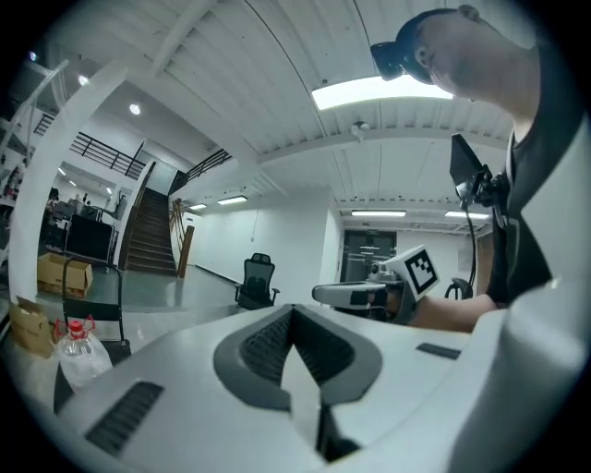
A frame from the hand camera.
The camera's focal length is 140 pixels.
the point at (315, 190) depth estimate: 3.07 m
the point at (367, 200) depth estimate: 2.98 m
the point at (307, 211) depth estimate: 3.04 m
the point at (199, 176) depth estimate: 3.59 m
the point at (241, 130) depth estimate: 1.72 m
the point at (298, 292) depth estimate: 2.69 m
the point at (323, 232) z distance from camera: 2.76 m
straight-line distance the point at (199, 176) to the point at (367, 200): 4.74 m
